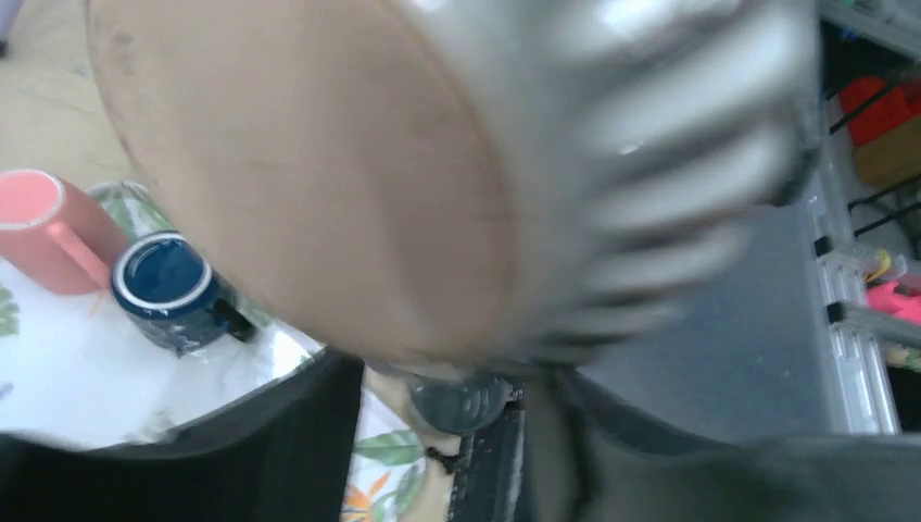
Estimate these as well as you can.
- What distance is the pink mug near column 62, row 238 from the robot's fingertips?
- roughly 15.4 inches
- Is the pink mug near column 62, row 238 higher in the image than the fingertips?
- yes
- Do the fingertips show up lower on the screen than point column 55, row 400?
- no
